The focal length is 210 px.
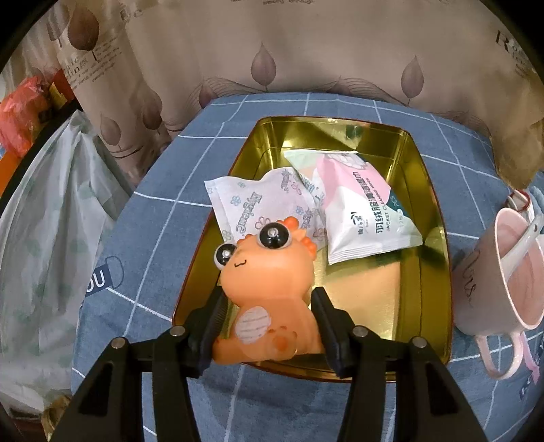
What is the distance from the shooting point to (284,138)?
0.751ft

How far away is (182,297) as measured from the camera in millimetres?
123

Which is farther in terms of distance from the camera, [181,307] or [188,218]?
[188,218]

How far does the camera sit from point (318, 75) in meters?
0.302

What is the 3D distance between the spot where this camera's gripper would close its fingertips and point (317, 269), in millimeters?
55

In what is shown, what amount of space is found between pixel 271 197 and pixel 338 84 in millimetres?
319

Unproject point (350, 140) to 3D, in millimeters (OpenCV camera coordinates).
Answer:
(96, -111, 215)

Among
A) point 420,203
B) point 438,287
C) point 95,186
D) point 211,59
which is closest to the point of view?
point 438,287

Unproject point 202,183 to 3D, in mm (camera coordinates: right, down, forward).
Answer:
(-81, -63, 243)

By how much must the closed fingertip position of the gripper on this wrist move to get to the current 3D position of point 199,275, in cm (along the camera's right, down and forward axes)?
(-4.8, -0.6, 0.8)

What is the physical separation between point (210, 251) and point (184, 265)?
60 mm

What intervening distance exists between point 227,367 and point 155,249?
143 millimetres

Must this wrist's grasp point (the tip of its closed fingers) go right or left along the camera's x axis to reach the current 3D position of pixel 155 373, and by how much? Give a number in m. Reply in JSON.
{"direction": "left", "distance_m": 0.037}

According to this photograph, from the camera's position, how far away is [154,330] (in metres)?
0.160

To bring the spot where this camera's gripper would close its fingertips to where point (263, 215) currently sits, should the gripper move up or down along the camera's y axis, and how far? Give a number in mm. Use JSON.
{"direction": "up", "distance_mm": 49}

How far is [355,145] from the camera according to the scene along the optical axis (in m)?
0.218

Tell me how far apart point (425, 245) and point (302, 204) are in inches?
4.57

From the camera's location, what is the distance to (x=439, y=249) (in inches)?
4.59

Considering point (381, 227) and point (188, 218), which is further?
point (188, 218)

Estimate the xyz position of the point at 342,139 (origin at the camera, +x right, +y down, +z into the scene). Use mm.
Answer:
(87, -112, 217)

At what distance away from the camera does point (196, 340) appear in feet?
0.234

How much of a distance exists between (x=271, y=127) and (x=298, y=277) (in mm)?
189

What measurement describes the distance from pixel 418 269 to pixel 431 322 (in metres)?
0.055

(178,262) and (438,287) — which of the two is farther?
(178,262)

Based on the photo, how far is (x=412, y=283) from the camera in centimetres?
14.5

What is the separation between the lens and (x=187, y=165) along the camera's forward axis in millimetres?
264

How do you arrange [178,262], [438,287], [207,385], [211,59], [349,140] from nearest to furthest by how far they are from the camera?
[438,287] < [207,385] < [178,262] < [349,140] < [211,59]
